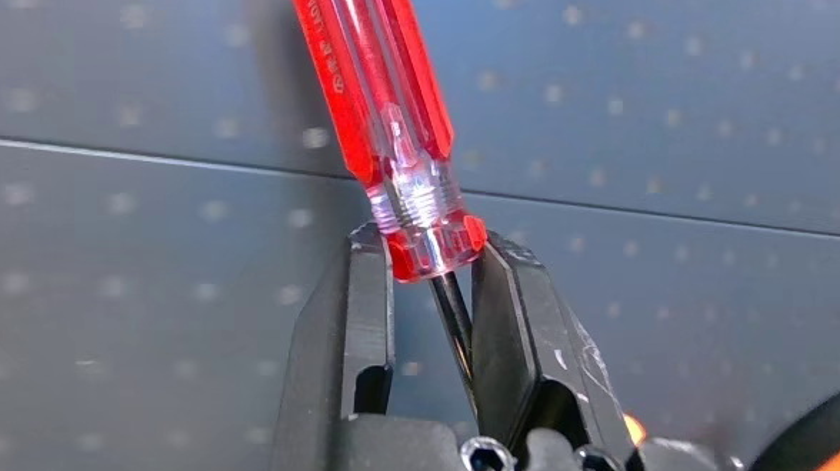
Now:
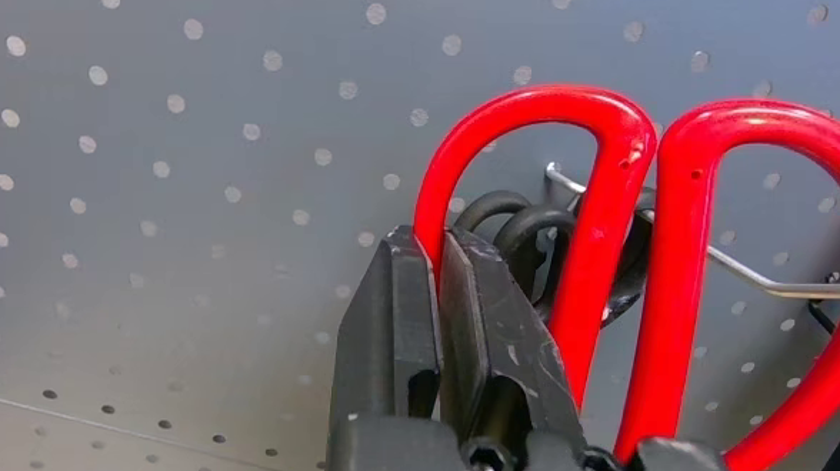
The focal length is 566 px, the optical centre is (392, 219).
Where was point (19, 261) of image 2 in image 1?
out of view
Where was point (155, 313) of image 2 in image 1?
out of view
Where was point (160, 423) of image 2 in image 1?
out of view
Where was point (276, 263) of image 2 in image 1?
out of view
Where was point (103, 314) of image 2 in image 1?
out of view
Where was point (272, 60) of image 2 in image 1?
out of view
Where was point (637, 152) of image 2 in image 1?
moved
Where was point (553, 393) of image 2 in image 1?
on the gripper
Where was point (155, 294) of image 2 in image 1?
out of view
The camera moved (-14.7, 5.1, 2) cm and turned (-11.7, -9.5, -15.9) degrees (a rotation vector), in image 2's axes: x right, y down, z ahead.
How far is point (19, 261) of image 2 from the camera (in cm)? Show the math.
Same point in image 1: out of view, so can't triangulate
Estimated depth ≈ 21.0 cm
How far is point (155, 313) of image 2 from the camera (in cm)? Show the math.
Same point in image 1: out of view, so can't triangulate
Estimated depth ≈ 22.1 cm
